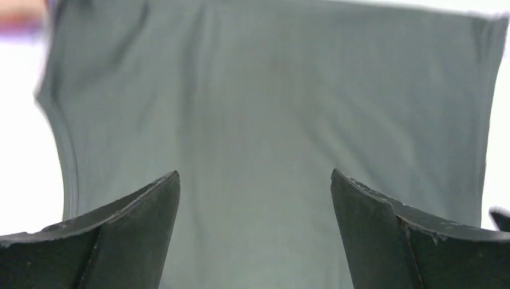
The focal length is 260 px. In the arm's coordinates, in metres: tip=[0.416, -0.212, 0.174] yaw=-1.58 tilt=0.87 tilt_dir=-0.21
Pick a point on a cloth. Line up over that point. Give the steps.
Cloth: pixel (246, 93)
Where the gripper would land: (225, 156)
Offset right in the picture ≈ 0.024 m
Offset up in the picture ≈ 0.073 m
Picture right, in the arm's axes = (cos(yaw), sin(yaw)) = (cos(-1.58), sin(-1.58)) = (-0.009, -1.000)
Picture up, in the arm's axes = (-sin(yaw), cos(yaw)) = (1.000, -0.009)
Move = offset right × picture right + offset up × picture up = 0.024 × (-0.009, -1.000) + 0.073 × (1.000, -0.009) = (0.073, -0.025) m
Target = tip + move = (0.416, -0.212) + (0.073, -0.025) = (0.489, -0.237) m
Distance to move = √(0.073² + (-0.025)²) = 0.077 m
Lined up before the move (within 0.02 m)? 0.077 ≥ 0.02, so no
